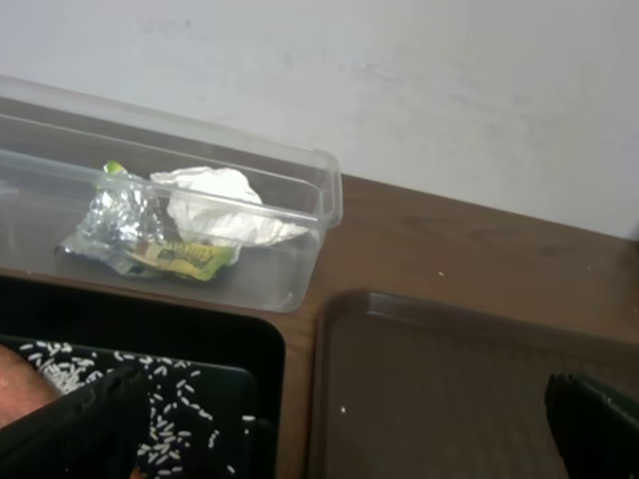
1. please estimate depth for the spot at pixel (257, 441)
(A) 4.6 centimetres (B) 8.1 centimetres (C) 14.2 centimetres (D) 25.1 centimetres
(D)
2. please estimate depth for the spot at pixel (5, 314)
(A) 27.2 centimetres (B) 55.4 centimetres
(A)
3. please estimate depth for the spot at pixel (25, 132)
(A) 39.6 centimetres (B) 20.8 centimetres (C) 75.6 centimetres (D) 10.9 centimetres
(A)
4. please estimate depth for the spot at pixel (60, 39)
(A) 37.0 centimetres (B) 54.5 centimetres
(B)
